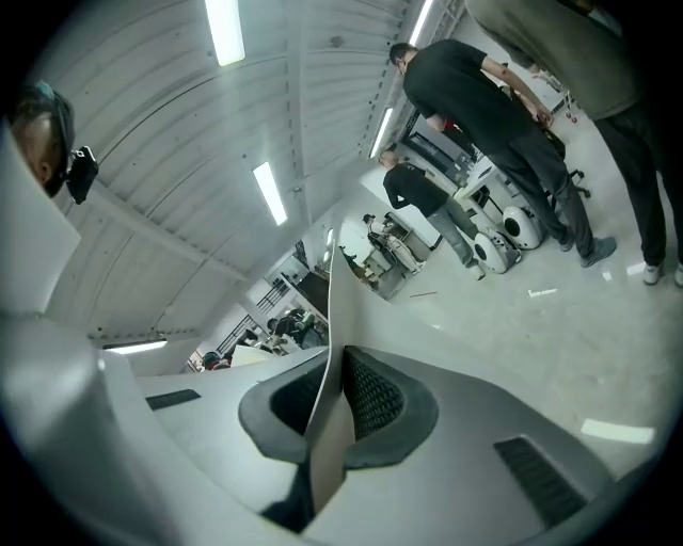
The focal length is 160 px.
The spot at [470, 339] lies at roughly 107 cm from the camera.
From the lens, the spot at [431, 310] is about 190 cm away.
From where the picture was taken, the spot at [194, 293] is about 239 cm away.
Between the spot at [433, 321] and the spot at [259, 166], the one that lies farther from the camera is the spot at [433, 321].
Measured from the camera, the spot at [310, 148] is 230 cm away.
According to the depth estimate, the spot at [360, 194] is 382 cm from the camera.
